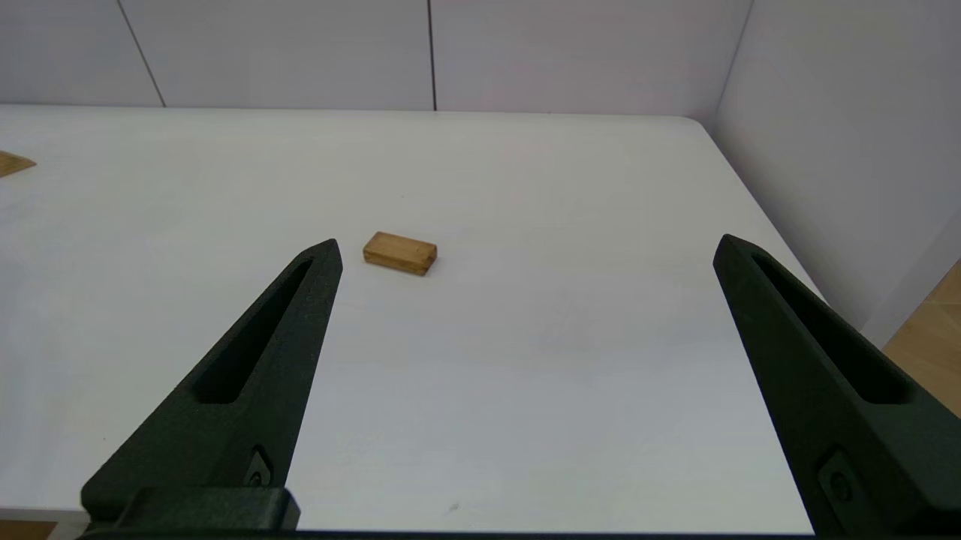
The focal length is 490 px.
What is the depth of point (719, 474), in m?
0.268
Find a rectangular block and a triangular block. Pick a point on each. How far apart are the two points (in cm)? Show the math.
Rectangular block: pixel (399, 252), depth ≈ 39.9 cm
Triangular block: pixel (13, 163), depth ≈ 55.3 cm
Gap across the image ≈ 48.1 cm
Depth gap = 55.3 - 39.9 = 15.4 cm
Total distance = √(gap across the image² + depth gap²) = √(48.1² + 15.4²) = 50.5 cm
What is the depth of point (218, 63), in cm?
62.2
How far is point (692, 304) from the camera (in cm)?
37.5
